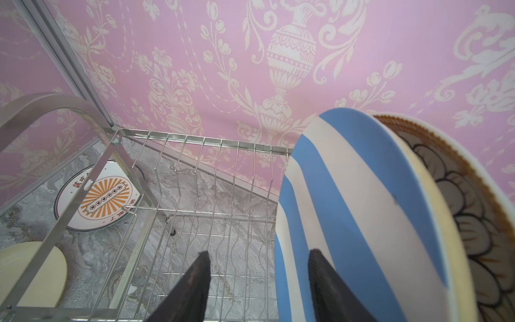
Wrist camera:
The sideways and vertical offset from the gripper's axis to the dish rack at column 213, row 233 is 12.3 cm to the left and 30.3 cm down.
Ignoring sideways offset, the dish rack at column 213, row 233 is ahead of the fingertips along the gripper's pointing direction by 29.2 cm.
